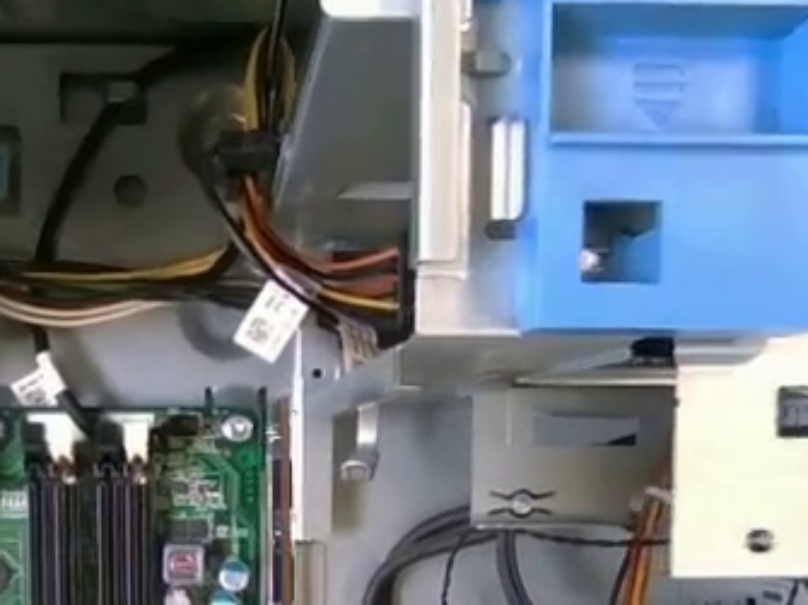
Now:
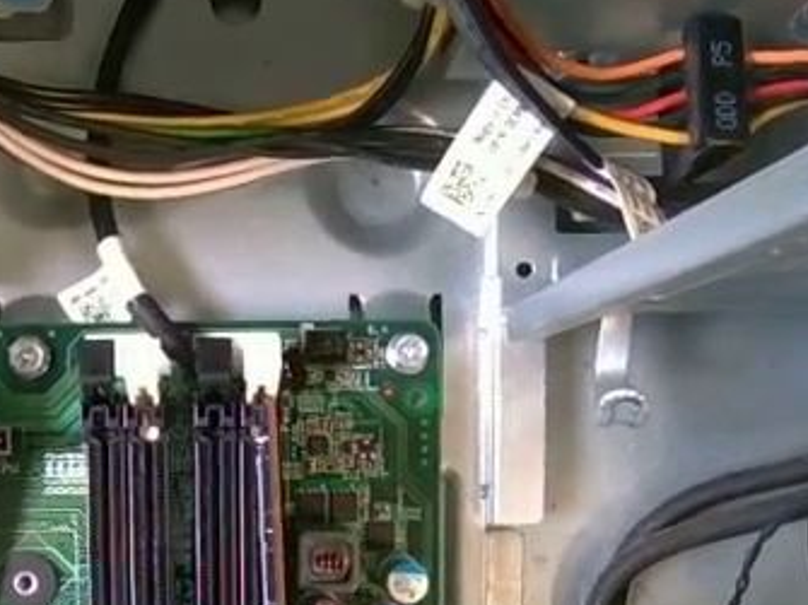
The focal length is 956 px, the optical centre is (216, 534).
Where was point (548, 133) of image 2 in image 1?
[305, 307]
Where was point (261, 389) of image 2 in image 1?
[136, 456]
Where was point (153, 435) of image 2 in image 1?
[70, 480]
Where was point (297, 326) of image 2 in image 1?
[166, 411]
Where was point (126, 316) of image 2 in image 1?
[54, 402]
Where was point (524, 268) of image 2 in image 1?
[317, 372]
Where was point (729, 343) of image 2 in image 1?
[458, 420]
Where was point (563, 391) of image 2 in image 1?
[348, 451]
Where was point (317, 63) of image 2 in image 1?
[183, 234]
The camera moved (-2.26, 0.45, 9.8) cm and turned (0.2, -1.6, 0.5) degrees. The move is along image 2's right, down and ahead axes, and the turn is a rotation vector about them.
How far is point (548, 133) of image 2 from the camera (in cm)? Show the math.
In image 1: (305, 307)
Lens distortion: small
Without the rotation = (305, 307) rotated by (-0.2, 1.6, -0.5) degrees = (330, 309)
Shift in x = 330 − 548 = -218 px
Pixels from centre = 330 − 216 = 114 px
Depth = (focal length × move right − pixels from centre × move ahead) ÷ shift = (956 × (-2.26) − 114 × 9.8) ÷ (-218) = (-2160.56 − 1117.2) ÷ (-218) = -3277.76 ÷ (-218) = 15.0 cm
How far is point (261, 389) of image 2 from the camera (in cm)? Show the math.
In image 1: (136, 456)
Lens distortion: small
Without the rotation = (136, 456) rotated by (-0.2, 1.6, -0.5) degrees = (162, 460)
Shift in x = 162 − 261 = -99 px
Pixels from centre = 162 − 216 = -54 px
Depth = (focal length × move right − pixels from centre × move ahead) ÷ shift = (956 × (-2.26) − (-54) × 9.8) ÷ (-99) = (-2160.56 − (-529.2)) ÷ (-99) = -1631.36 ÷ (-99) = 16.5 cm
